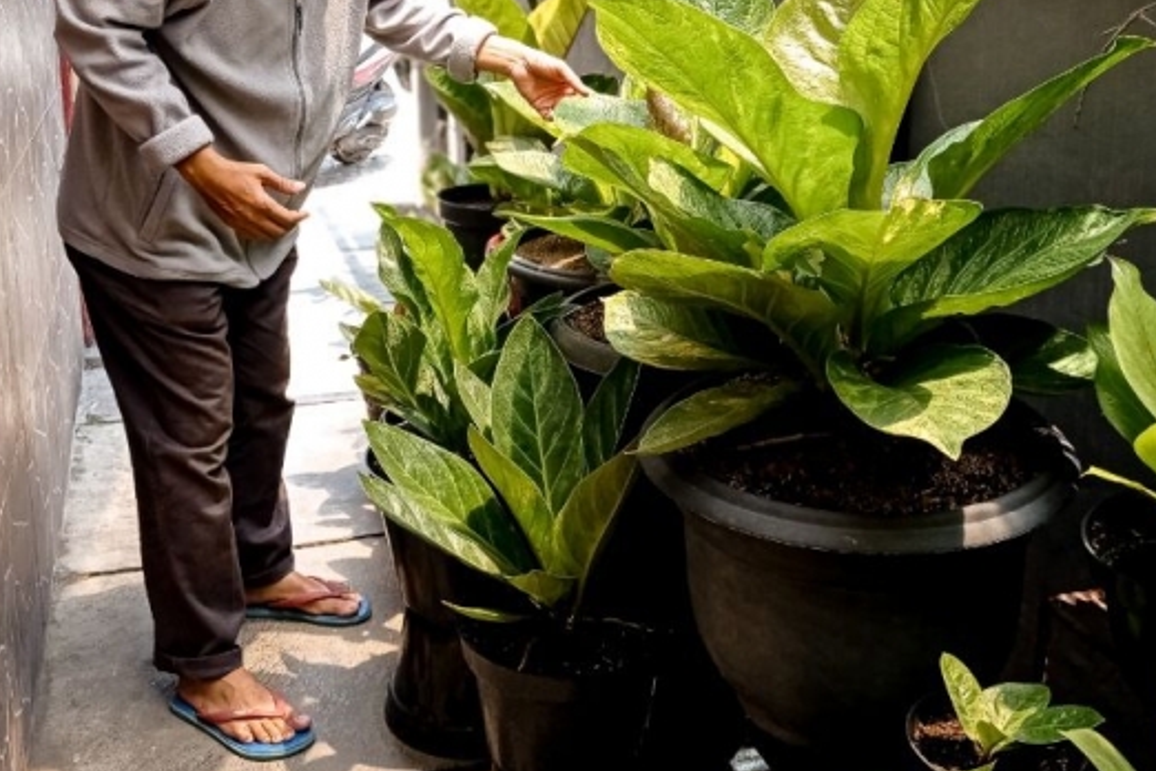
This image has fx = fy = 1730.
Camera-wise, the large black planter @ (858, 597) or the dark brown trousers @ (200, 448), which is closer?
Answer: the large black planter
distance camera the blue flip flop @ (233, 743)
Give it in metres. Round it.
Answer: 2.72 m
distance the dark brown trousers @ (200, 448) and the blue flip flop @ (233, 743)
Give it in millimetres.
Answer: 466 mm
